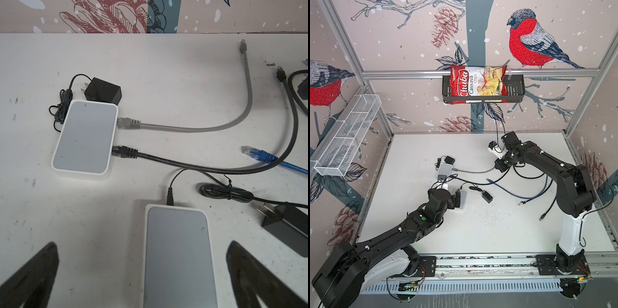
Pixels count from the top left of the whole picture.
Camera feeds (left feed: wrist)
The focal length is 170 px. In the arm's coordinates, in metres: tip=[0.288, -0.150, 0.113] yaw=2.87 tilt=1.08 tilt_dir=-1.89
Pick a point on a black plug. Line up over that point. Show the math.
Black plug: at (125, 152)
Going straight down, the gripper lands at: (131, 264)
Offset right in the image: about -0.012 m
Offset up in the image: about 0.123 m
Image right, in the arm's axes = (cos(yaw), sin(yaw)) = (cos(2.87), sin(2.87)) = (-0.963, 0.268)
Image up, in the arm's axes = (-sin(yaw), cos(yaw)) = (-0.268, -0.963)
Move = offset right * image right + offset up * image up = -0.012 * (-0.963, 0.268) + 0.123 * (-0.268, -0.963) = (-0.021, -0.122) m
Goal = tip + move = (0.288, -0.150) + (-0.021, -0.122) = (0.267, -0.272) m
Distance to move = sqrt((-0.021)^2 + (-0.122)^2) = 0.124 m
Lined up already (within 0.02 m)? 0.124 >= 0.02, so no
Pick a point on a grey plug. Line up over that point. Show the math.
Grey plug: at (127, 123)
Going straight down, the gripper lands at: (131, 264)
Offset right in the image: about -0.010 m
Offset up in the image: about 0.177 m
Image right, in the arm's axes = (cos(yaw), sin(yaw)) = (cos(2.87), sin(2.87)) = (-0.963, 0.268)
Image up, in the arm's axes = (-sin(yaw), cos(yaw)) = (-0.268, -0.963)
Move = offset right * image right + offset up * image up = -0.010 * (-0.963, 0.268) + 0.177 * (-0.268, -0.963) = (-0.038, -0.173) m
Goal = tip + move = (0.288, -0.150) + (-0.038, -0.173) = (0.250, -0.323) m
Distance to move = sqrt((-0.038)^2 + (-0.173)^2) = 0.177 m
Lined up already (within 0.02 m)? 0.177 >= 0.02, so no
